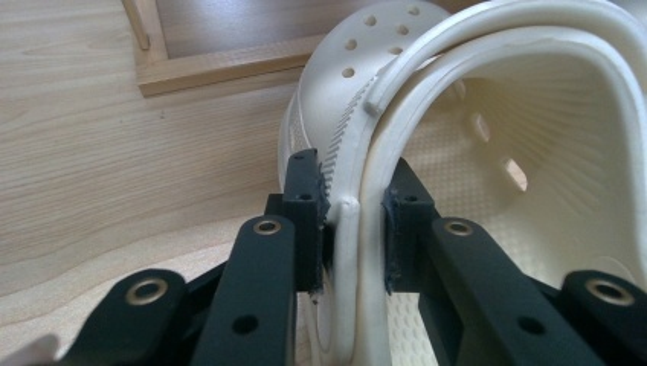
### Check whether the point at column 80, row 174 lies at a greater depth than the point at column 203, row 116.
No

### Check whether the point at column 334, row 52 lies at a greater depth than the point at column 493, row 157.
No

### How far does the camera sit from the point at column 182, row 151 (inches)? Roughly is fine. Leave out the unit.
7

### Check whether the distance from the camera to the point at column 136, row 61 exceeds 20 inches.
No

